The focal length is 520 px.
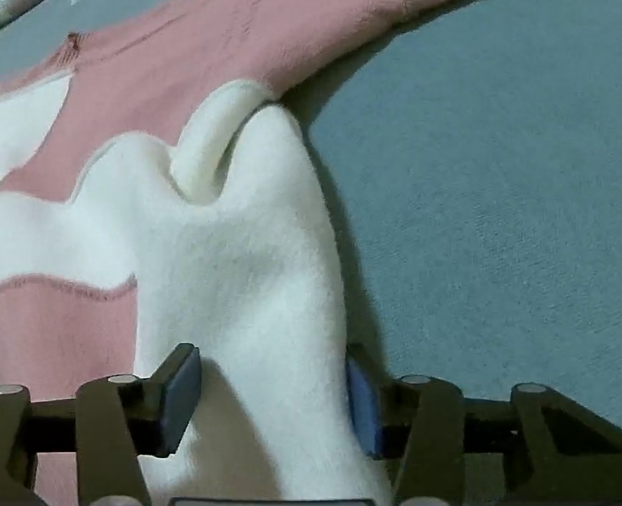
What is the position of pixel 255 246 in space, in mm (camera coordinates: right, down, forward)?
(-16, -2, 148)

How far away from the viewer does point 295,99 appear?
26.0cm

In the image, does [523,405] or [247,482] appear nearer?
[523,405]

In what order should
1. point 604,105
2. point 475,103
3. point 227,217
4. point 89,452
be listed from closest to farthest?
point 89,452, point 227,217, point 604,105, point 475,103

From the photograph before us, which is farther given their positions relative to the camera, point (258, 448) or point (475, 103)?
point (475, 103)

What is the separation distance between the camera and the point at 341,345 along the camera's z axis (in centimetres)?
13.0

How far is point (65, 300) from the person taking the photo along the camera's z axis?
197 mm

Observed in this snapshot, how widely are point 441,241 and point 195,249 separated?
3.29 inches

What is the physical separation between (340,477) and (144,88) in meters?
0.304

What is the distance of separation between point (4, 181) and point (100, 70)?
14.7 cm

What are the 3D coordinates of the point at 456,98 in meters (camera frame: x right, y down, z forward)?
(0.064, -0.066, 0.216)

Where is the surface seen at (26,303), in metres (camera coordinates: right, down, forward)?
(-0.120, 0.022, 0.198)

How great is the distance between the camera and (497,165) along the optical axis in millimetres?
187

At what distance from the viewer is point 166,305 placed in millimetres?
148

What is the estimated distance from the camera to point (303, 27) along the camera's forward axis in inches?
10.34

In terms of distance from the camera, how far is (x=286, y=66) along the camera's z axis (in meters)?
0.241

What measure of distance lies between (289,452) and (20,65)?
2.151 feet

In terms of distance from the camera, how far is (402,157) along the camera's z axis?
20.8 cm

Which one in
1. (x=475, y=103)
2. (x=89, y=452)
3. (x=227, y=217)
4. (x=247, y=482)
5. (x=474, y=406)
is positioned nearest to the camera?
(x=89, y=452)

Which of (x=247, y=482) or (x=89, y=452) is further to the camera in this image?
(x=247, y=482)

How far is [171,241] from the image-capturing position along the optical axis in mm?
154

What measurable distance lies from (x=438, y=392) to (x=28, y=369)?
16.2cm
